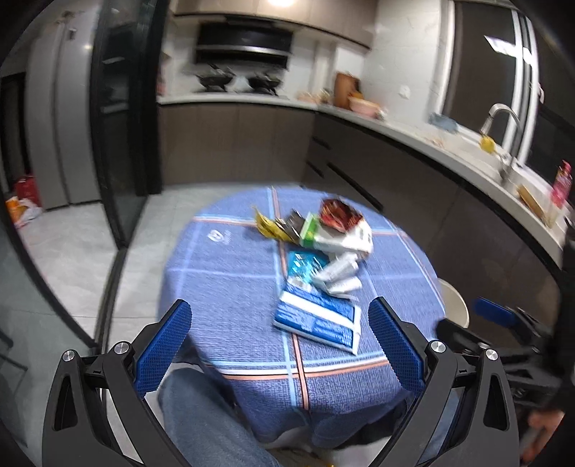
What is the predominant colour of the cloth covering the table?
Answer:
The cloth covering the table is predominantly blue.
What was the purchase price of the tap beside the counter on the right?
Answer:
The photo cannot show its price.
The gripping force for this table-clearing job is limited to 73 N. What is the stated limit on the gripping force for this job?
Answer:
The limit is 73 N.
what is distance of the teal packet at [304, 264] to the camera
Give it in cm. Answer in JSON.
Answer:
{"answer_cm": 39.1}
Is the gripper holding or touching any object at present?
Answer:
The gripper is not holding or touching any object.
